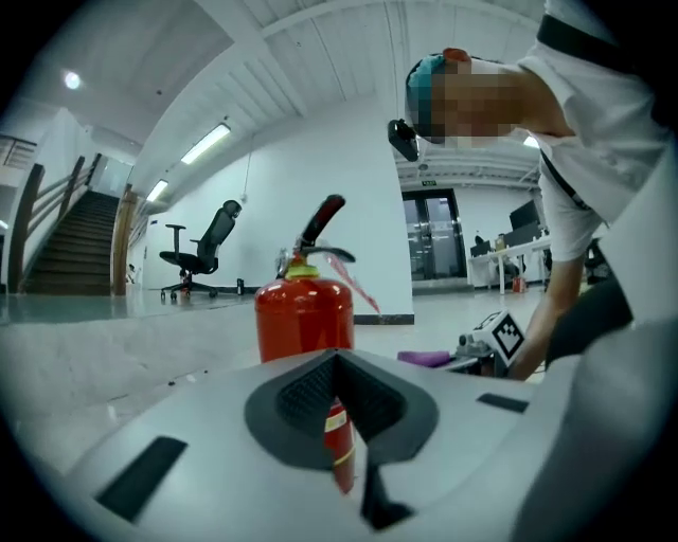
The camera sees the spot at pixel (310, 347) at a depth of 0.15 m.
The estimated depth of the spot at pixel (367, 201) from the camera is 1.42 m.
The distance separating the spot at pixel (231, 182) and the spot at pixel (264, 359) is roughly 2.84 m.
